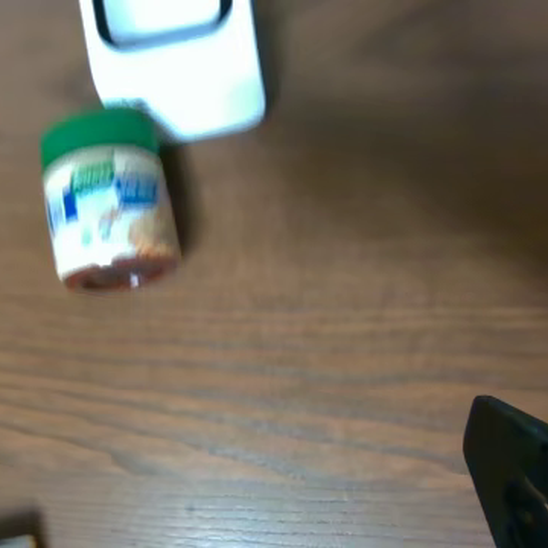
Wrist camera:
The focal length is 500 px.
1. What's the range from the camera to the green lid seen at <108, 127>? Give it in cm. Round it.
26 centimeters
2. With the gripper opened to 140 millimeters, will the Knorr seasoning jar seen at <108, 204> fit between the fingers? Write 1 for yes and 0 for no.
1
